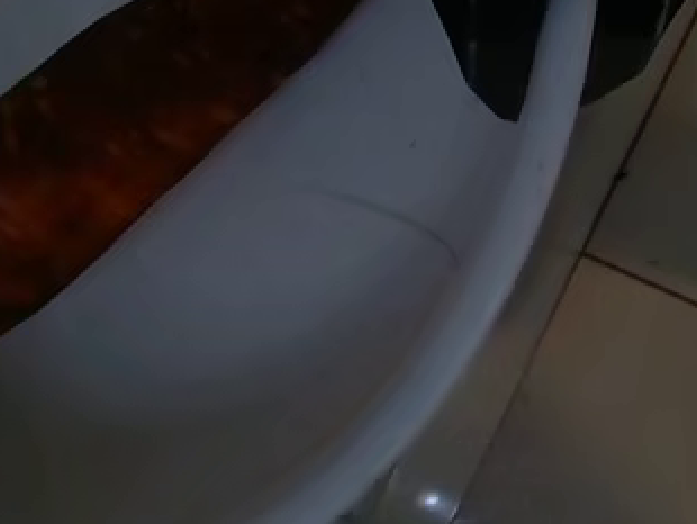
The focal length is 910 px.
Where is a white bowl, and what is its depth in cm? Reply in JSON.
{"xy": [192, 439], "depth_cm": 11.4}
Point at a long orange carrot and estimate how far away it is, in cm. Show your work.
Pixel: (79, 169)
Edge pixels: (68, 40), (186, 173)
Size in pixels = √((186 − 68)² + (173 − 40)²) = 178 px
Actual size ≈ 2.2 cm
Depth = focal length × actual size ÷ size in pixels = 910 × 2.2 ÷ 178 = 11.2 cm
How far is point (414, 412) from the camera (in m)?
0.079
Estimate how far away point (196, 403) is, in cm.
11.9
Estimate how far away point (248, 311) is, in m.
0.122
